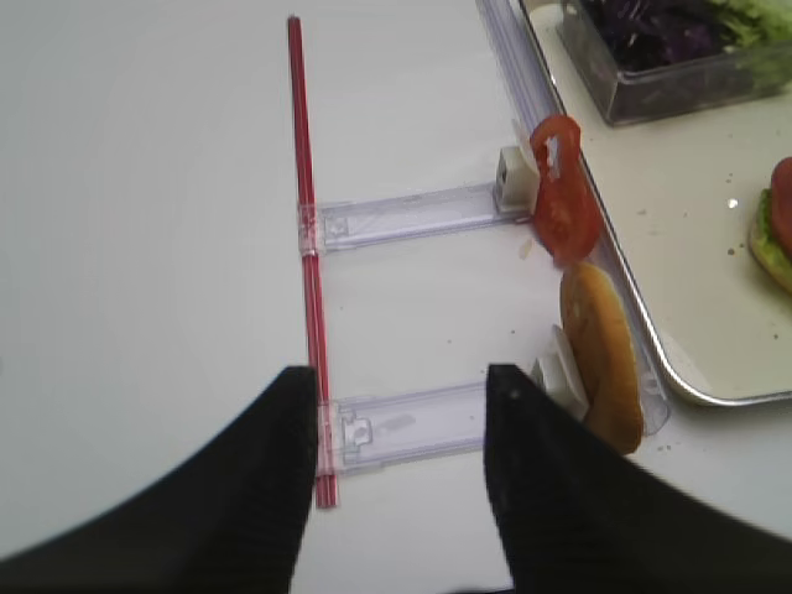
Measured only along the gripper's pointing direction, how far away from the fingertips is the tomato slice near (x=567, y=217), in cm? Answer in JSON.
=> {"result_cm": 25.0}
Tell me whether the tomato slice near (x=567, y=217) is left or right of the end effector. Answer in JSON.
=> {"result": "right"}
